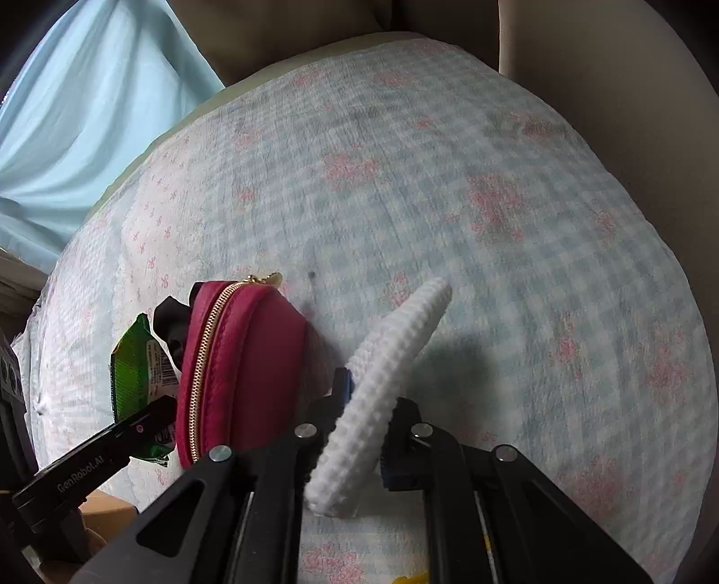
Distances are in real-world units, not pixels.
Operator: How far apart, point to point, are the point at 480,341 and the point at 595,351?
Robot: About 7.5cm apart.
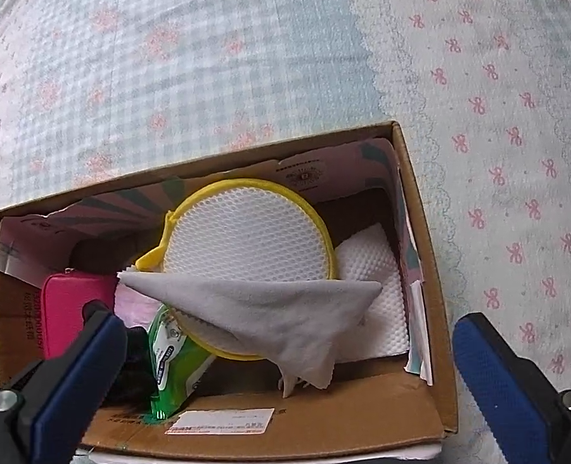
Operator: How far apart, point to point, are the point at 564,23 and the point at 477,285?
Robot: About 27.1cm apart.
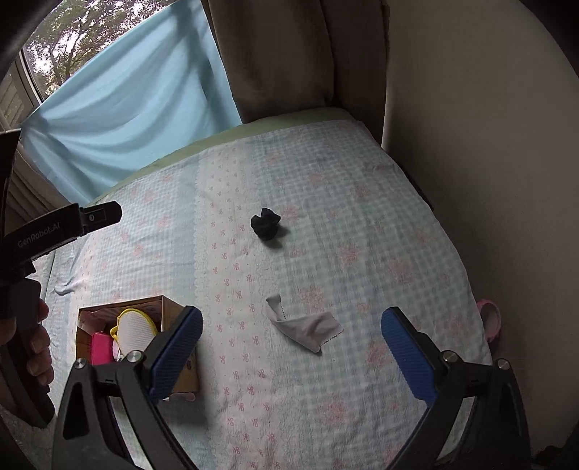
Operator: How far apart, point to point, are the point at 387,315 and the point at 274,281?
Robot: About 32.2cm apart.
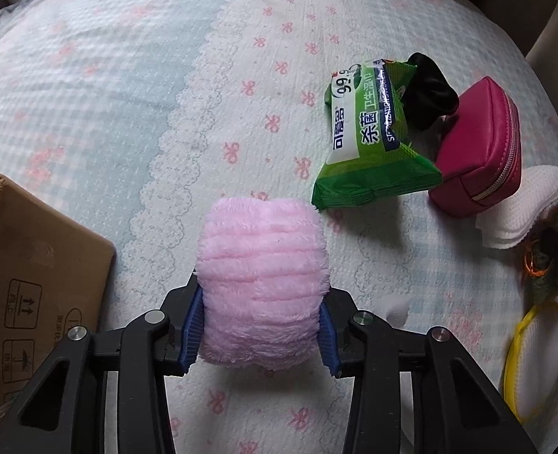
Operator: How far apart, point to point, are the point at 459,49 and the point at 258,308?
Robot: About 38.2cm apart.
